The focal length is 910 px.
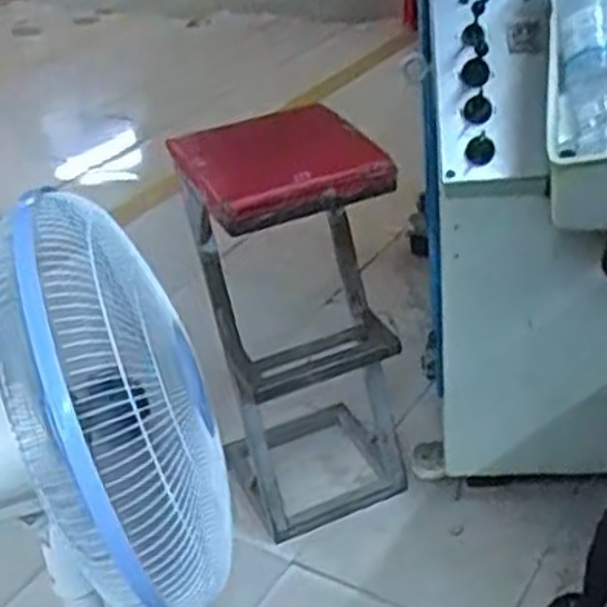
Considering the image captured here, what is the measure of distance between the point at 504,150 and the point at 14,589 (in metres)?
1.127

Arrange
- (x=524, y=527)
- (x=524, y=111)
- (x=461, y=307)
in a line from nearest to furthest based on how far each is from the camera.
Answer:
(x=524, y=111)
(x=461, y=307)
(x=524, y=527)

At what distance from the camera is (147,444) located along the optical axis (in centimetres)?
92.1

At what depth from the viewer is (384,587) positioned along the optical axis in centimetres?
161.2

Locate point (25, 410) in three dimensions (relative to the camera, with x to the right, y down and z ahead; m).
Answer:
(-0.269, 0.104, 0.900)

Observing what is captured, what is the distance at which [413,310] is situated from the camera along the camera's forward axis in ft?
7.360

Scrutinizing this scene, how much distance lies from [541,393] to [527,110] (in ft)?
1.659

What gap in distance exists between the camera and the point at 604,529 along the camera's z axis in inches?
50.78

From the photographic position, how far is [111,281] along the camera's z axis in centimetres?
88.6

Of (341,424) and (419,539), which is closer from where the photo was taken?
(419,539)

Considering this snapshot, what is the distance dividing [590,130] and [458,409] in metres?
0.590

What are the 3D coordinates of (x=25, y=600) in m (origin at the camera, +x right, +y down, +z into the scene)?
(-0.485, 0.519, 1.609)

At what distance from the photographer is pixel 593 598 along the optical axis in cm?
133.6

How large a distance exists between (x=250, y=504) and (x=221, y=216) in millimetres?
636

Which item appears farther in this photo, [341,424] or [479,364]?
[341,424]

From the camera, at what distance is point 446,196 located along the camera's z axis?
1370 millimetres

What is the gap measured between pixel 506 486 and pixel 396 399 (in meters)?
0.413

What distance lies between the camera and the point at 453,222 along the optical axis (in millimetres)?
1414

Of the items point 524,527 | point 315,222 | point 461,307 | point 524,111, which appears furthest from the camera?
point 315,222

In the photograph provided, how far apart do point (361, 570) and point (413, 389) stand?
533 millimetres

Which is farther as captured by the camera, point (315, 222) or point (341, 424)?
point (315, 222)

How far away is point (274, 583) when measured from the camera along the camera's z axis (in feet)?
5.333

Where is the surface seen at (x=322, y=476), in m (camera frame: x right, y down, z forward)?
(0.039, 0.350, 1.835)
